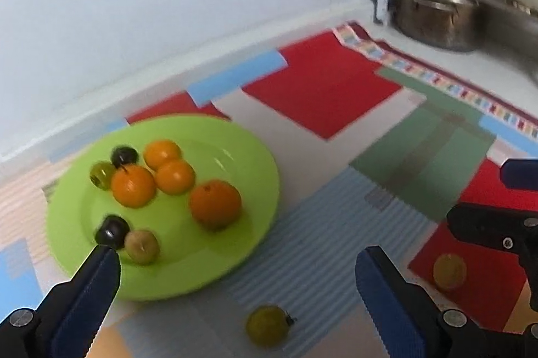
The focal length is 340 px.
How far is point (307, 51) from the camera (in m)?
0.491
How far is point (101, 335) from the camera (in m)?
0.210
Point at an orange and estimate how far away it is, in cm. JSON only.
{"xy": [215, 201], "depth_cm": 25.5}
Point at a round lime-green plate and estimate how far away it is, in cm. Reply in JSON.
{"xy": [218, 149], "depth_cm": 33.8}
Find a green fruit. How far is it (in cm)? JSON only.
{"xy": [267, 327], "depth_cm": 18.9}
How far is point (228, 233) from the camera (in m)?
0.259
